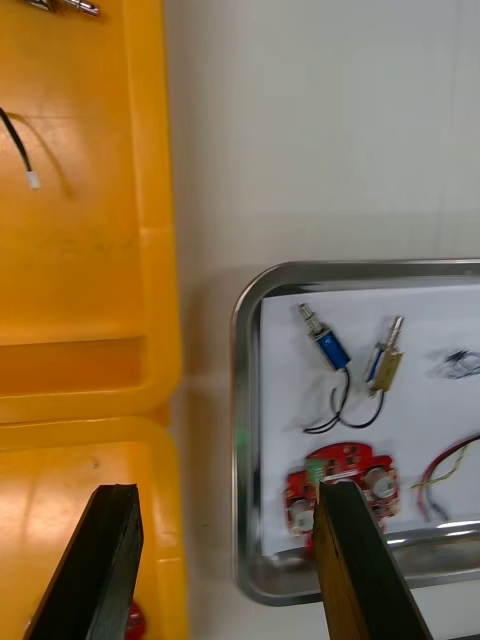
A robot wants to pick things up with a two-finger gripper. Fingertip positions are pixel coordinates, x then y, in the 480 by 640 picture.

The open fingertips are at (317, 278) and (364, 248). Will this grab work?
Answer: No

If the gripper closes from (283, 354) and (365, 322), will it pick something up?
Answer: Yes

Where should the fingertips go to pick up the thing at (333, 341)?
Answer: [[296, 346], [344, 320]]

